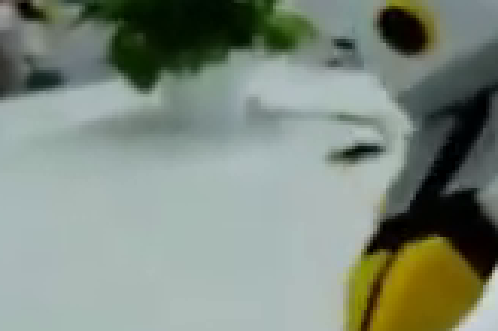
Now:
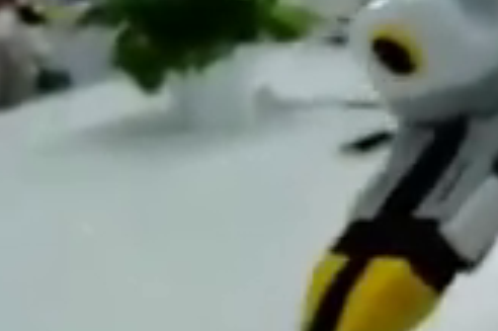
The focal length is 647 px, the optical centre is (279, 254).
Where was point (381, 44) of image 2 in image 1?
[387, 16]
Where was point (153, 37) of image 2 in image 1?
[149, 37]
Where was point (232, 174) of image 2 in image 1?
[220, 173]
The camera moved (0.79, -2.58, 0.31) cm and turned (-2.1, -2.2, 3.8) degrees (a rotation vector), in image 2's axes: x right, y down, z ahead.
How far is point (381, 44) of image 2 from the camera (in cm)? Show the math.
Same point in image 1: (387, 16)
Lens distortion: too large to triangulate
Depth by eye ~ 27.4 cm
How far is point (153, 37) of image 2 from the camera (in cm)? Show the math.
Same point in image 1: (149, 37)
Lens distortion: too large to triangulate
Depth by eye ~ 90.2 cm
